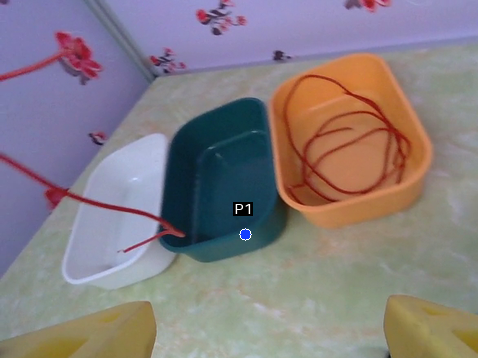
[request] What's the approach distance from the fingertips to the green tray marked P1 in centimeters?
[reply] approximately 22 centimetres
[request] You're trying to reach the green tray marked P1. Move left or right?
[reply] left
